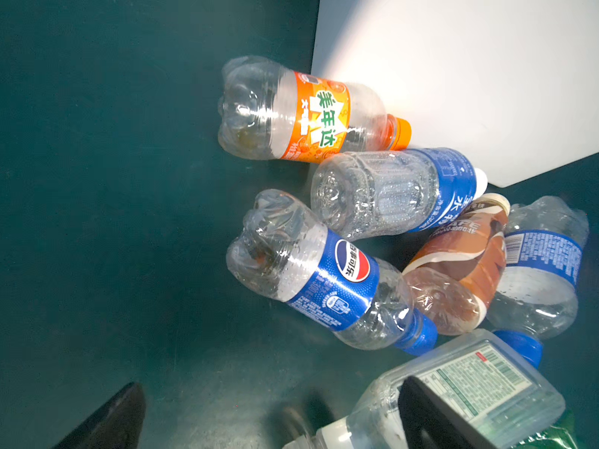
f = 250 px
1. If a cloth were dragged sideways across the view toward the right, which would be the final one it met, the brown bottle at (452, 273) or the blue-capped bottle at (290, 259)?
the brown bottle
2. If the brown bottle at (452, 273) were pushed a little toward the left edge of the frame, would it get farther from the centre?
no
